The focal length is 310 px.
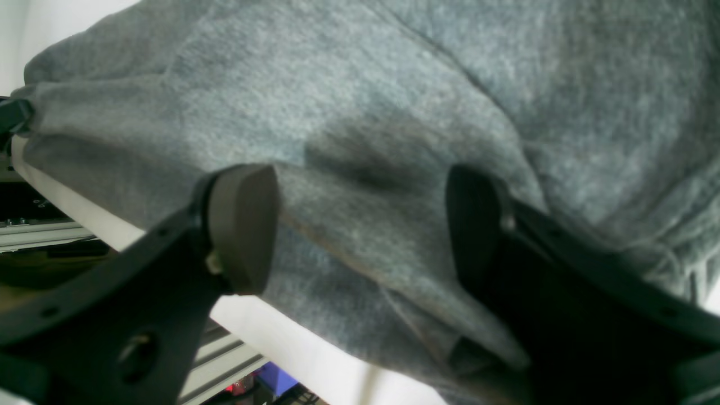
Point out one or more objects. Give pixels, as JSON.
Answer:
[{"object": "T-shirt", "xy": [365, 84]}]

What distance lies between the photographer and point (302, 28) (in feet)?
0.410

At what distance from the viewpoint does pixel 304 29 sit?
12.4 cm

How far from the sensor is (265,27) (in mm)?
126
